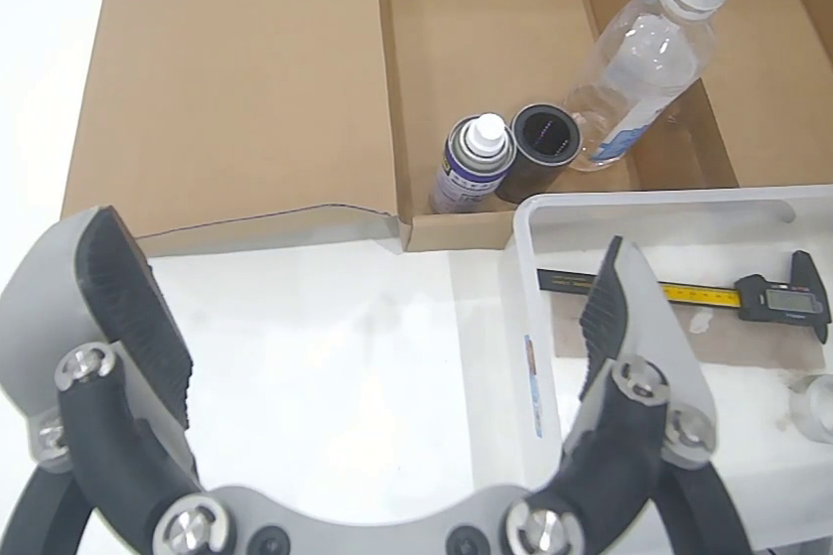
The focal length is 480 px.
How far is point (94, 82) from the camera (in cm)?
42.1
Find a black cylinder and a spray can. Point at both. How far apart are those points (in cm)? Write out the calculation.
Black cylinder: pixel (547, 136), depth ≈ 34.5 cm
Spray can: pixel (481, 143), depth ≈ 28.9 cm
Gap across the image ≈ 6.4 cm
Depth gap = 34.5 - 28.9 = 5.6 cm
Total distance = sqrt(gap across the image^2 + depth gap^2) = sqrt(6.4^2 + 5.6^2) = 8.5 cm
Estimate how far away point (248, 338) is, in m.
0.350
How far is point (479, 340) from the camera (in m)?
0.351
